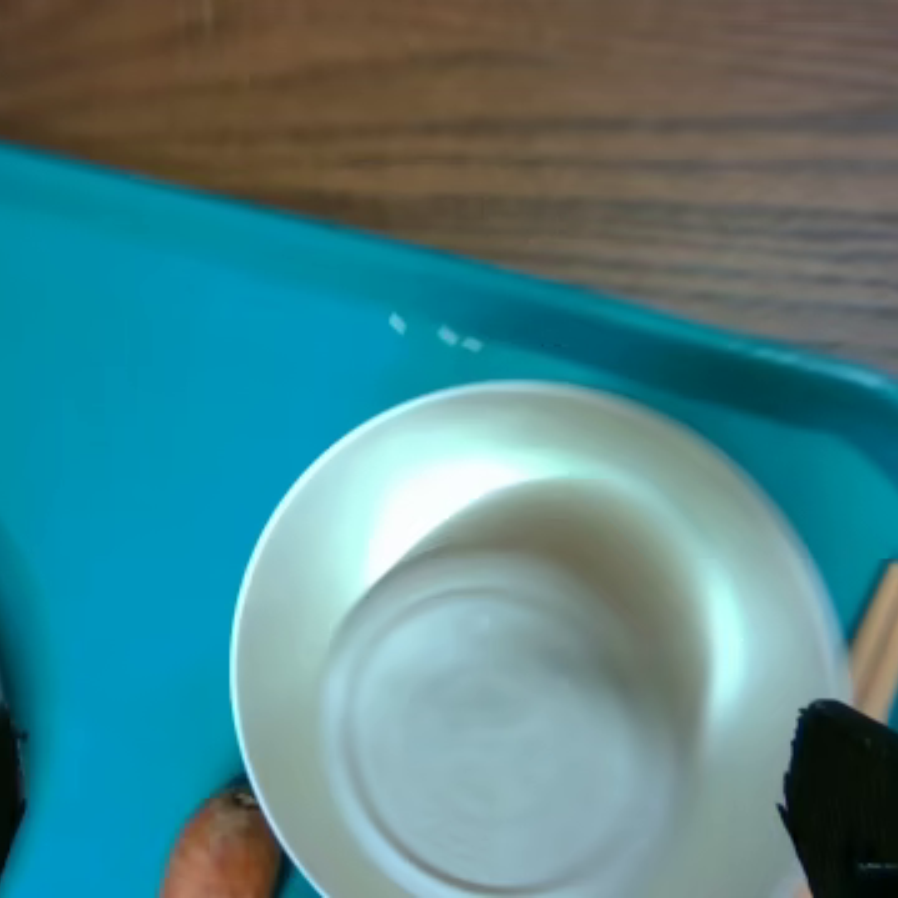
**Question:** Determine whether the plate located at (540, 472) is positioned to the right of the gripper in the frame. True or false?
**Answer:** true

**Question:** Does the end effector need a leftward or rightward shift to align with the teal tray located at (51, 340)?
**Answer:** left

